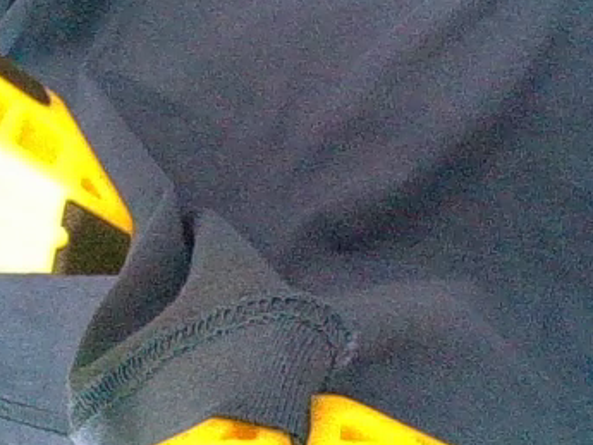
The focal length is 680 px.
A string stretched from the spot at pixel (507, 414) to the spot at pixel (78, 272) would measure 11 cm.
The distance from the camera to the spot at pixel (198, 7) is 25 cm.
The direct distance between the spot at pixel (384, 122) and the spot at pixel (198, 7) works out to 9 cm.
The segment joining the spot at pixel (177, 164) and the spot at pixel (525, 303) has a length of 12 cm.
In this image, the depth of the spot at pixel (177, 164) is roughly 24 cm.
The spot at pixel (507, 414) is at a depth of 17 cm.
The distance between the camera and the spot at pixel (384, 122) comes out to 21 cm.
